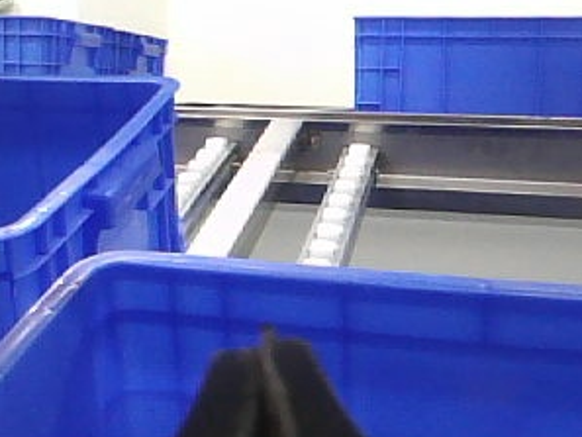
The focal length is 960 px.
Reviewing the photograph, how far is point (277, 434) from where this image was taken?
3.66 inches

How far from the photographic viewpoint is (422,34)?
58.52 inches

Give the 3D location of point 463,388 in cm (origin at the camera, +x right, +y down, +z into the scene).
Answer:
(8.8, 8.6, 50.6)

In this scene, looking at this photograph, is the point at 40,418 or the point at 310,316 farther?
the point at 310,316

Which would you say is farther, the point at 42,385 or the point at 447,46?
the point at 447,46

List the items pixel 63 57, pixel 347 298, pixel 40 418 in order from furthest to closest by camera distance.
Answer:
pixel 63 57
pixel 347 298
pixel 40 418

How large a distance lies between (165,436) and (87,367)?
7.4 centimetres

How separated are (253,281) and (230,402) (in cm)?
40.7

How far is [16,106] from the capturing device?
2.791 feet

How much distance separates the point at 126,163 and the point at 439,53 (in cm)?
88.5

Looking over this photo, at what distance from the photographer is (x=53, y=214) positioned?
59.5 cm

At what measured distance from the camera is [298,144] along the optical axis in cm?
117.2

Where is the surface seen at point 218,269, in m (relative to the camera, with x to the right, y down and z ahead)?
(-0.038, 0.027, 0.509)

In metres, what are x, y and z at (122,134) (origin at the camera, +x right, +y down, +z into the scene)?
(-0.125, -0.062, 0.708)

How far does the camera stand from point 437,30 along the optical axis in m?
1.479

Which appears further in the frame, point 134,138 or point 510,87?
point 510,87

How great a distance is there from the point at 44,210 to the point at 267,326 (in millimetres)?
167

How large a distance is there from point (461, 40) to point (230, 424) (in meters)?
1.439

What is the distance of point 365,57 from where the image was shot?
1.514m

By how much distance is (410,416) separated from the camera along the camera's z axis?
51.9 centimetres

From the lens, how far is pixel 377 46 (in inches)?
59.26

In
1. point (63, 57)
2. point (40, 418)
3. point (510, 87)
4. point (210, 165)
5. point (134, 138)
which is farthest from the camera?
point (63, 57)

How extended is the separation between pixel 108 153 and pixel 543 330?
1.089ft
